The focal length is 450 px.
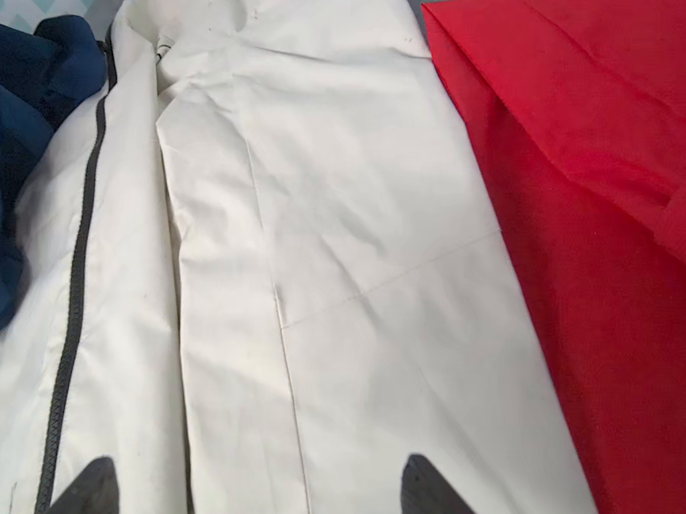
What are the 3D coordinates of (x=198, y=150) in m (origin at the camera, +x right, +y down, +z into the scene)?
(-0.092, -0.063, 0.266)

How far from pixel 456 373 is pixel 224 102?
0.21 meters

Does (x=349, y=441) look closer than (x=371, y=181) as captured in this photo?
Yes

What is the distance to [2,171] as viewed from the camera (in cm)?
35.0

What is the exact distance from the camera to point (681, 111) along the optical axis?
0.23 metres

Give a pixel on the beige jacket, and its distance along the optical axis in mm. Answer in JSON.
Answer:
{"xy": [324, 197], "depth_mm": 243}

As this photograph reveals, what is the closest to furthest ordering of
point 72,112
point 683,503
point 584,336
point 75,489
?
point 75,489 → point 683,503 → point 584,336 → point 72,112

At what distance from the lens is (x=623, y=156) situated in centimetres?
23.0

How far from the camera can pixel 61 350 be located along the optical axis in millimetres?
258

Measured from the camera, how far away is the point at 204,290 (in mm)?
232

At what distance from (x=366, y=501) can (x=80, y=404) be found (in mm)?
164

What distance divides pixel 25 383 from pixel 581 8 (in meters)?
0.40

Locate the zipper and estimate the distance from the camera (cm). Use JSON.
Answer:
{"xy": [84, 228], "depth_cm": 28.4}

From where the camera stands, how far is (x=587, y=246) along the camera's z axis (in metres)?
0.23

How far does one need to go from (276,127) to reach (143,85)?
0.14m

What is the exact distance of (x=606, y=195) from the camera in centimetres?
23.2

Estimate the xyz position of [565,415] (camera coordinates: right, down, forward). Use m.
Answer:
(0.088, 0.060, 0.205)

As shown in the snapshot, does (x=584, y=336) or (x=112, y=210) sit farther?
(x=112, y=210)

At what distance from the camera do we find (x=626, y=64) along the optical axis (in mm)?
246
